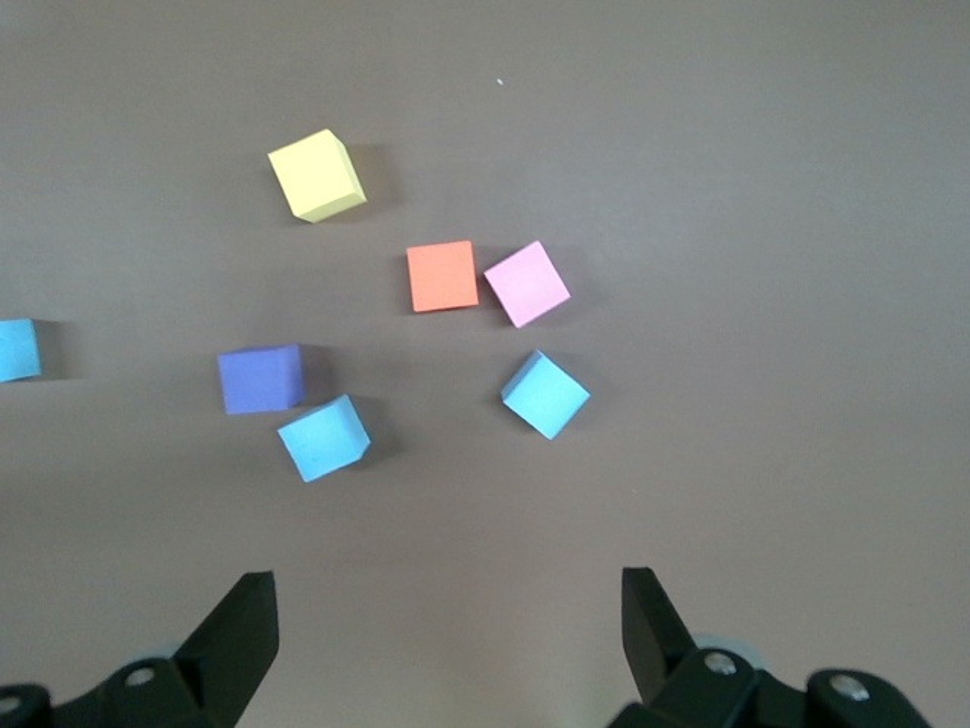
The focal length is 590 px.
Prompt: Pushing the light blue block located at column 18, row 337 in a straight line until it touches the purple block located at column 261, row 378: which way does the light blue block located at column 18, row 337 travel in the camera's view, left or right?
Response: right

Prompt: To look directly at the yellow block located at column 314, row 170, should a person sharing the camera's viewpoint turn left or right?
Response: left

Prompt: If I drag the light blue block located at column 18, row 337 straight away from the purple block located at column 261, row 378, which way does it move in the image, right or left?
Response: left

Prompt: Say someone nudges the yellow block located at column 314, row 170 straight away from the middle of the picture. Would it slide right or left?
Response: left

